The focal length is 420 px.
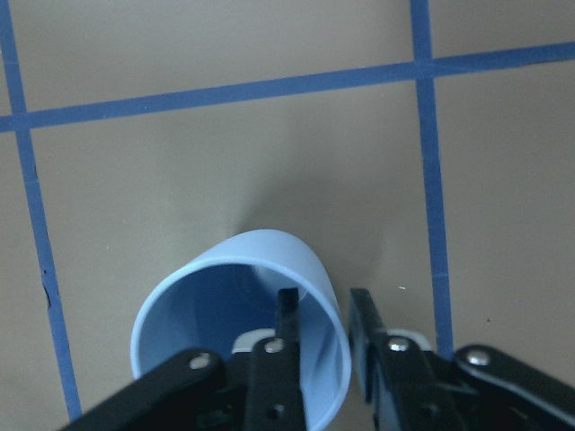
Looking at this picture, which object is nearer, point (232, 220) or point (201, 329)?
point (201, 329)

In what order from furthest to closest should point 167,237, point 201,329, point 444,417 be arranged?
point 167,237 > point 201,329 > point 444,417

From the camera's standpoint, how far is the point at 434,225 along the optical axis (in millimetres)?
241

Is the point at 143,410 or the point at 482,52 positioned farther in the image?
the point at 482,52

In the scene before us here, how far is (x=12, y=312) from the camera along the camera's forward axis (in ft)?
0.886

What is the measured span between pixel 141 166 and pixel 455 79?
0.186 m

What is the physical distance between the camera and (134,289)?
0.857ft

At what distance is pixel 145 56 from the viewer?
0.241m

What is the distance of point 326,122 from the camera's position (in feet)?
0.781

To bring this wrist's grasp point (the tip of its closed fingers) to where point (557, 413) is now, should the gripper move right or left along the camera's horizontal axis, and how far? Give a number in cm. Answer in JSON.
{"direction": "right", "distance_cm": 4.2}

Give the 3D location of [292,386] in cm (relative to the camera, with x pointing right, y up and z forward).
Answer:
(-0.1, -3.8, 9.3)

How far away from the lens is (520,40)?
0.735 feet

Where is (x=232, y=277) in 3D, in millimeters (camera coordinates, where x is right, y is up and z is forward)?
(-37, -37, 247)

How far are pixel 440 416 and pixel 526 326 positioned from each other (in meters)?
0.199

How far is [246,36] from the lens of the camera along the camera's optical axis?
23.5 cm

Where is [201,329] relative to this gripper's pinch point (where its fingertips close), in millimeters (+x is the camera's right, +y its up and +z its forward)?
(-55, -16, 40)

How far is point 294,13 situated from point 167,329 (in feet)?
0.579

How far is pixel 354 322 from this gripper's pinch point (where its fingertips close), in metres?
0.014

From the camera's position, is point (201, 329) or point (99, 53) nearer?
point (201, 329)

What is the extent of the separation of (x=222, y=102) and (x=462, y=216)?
15.2cm

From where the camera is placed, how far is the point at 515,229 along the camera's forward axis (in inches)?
9.35

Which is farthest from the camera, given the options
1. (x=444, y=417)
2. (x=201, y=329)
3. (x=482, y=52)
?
(x=482, y=52)

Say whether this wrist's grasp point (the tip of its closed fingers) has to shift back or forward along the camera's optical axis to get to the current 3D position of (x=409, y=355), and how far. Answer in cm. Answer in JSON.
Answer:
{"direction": "back", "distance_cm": 5.1}

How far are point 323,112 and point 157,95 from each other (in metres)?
0.097

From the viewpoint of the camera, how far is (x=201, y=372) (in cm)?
10.5

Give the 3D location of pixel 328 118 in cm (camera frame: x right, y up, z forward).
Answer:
(1.9, 5.4, 23.8)

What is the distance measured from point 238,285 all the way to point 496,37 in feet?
0.653
